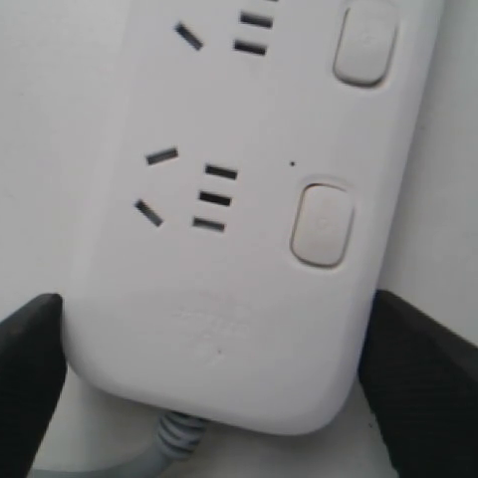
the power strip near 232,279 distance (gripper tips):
2 centimetres
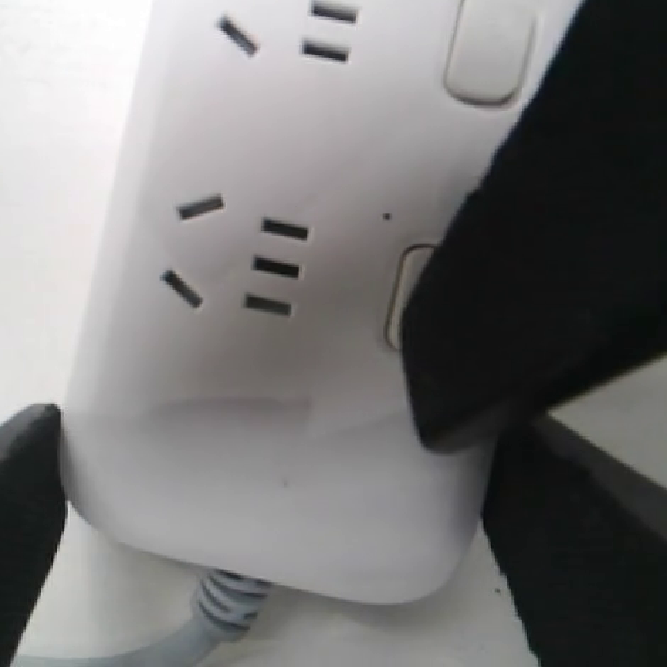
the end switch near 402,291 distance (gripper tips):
4 centimetres
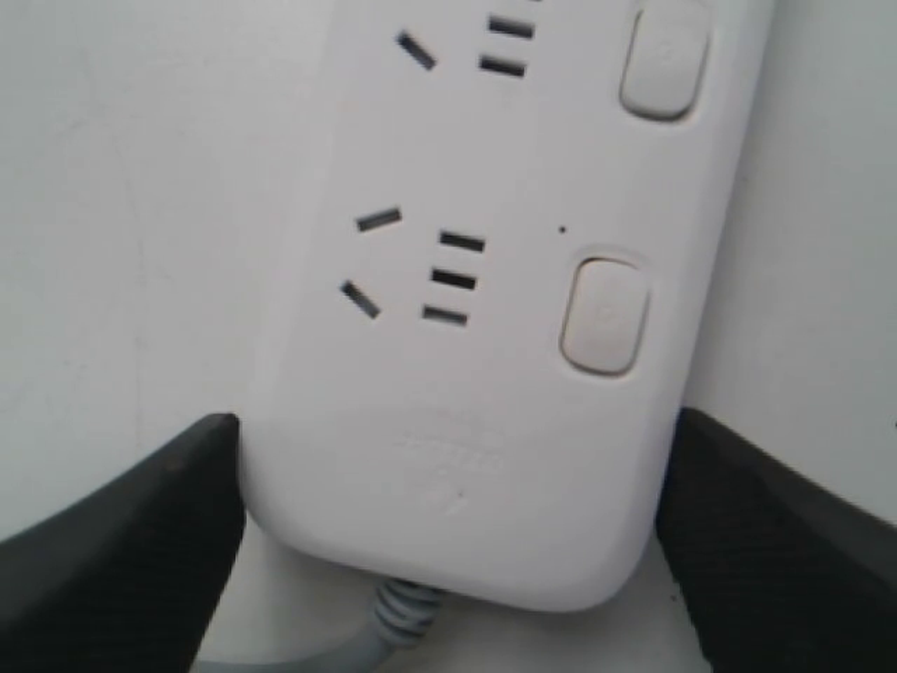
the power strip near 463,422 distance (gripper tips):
2 centimetres
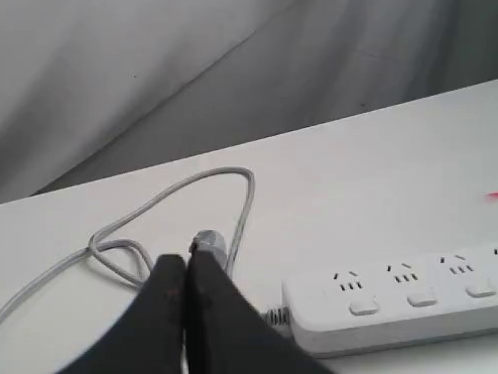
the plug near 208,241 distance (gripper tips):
35 centimetres
